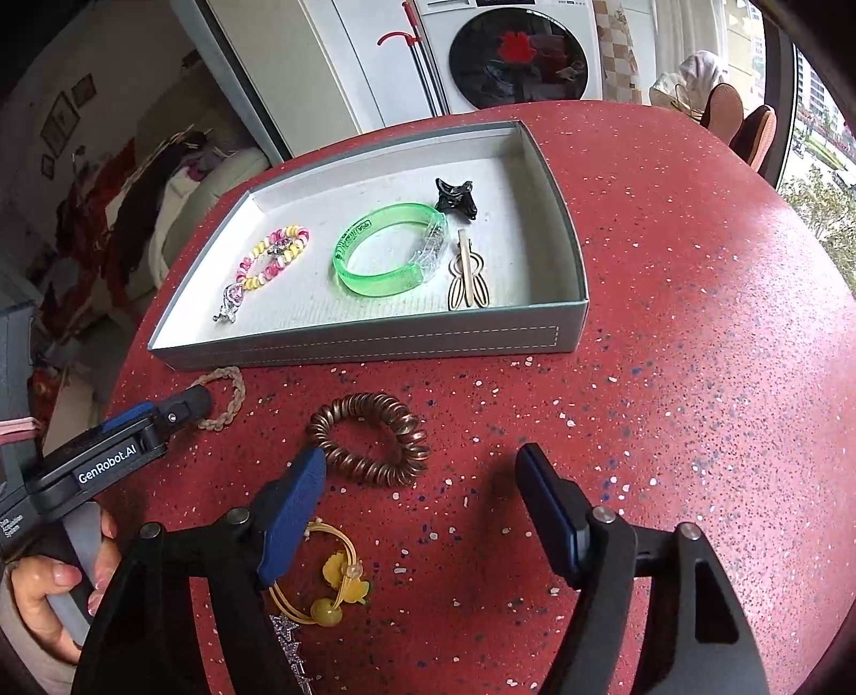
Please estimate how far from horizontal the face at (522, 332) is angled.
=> 88°
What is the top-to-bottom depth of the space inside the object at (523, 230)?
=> 32 mm
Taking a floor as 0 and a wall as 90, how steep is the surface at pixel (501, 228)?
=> 1°
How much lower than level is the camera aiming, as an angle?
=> 54°
